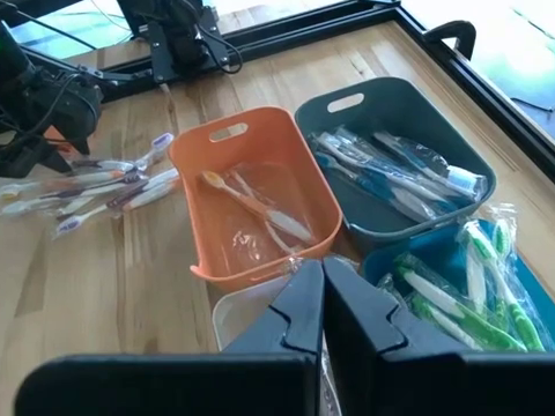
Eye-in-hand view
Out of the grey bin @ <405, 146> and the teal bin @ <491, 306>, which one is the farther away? grey bin
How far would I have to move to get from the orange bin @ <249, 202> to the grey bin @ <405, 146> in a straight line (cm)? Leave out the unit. 19.0
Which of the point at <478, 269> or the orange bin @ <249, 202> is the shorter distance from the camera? point at <478, 269>
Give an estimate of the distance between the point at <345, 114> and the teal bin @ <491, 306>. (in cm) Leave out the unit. 27.1
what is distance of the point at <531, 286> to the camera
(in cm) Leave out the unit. 28.6
